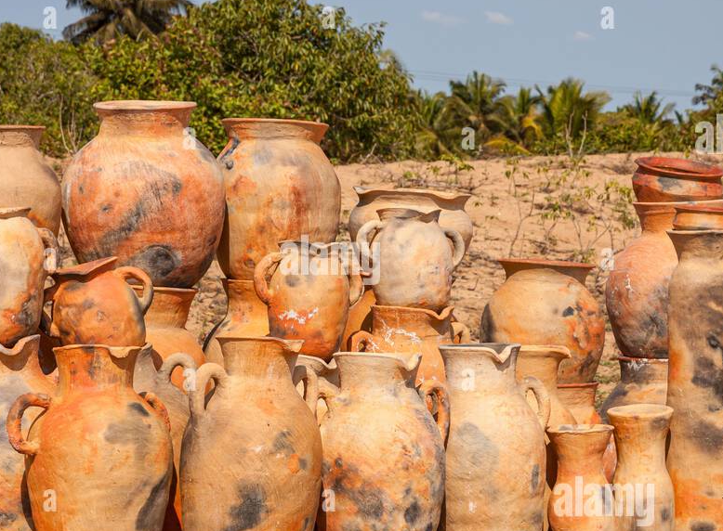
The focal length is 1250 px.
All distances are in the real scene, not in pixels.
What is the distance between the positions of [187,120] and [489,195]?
275 inches

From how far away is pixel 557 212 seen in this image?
482 inches

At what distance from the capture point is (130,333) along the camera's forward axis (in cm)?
487

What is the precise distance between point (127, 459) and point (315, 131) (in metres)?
2.23

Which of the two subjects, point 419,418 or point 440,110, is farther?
point 440,110

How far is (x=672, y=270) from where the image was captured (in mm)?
6266

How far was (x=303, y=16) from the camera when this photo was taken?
575 inches

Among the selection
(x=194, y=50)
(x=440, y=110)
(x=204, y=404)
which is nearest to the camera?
(x=204, y=404)

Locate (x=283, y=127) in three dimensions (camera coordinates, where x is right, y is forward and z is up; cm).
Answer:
(-37, 602, 66)

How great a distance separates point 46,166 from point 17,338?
109cm

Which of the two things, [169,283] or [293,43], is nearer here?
[169,283]

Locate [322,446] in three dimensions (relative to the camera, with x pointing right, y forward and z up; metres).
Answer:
(-0.15, 4.86, -0.71)

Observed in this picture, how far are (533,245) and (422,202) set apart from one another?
597cm

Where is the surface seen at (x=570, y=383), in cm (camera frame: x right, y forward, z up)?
(101, 609, -58)

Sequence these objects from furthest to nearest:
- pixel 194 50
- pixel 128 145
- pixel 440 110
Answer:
1. pixel 440 110
2. pixel 194 50
3. pixel 128 145

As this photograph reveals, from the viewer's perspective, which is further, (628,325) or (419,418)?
(628,325)

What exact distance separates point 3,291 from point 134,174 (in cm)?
96

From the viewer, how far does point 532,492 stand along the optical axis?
5068 millimetres

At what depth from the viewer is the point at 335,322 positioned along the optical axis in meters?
5.38

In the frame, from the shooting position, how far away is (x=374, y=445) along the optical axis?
4.78 metres

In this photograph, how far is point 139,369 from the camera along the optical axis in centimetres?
502

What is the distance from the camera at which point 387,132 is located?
48.3ft

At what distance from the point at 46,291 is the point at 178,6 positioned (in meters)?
29.8
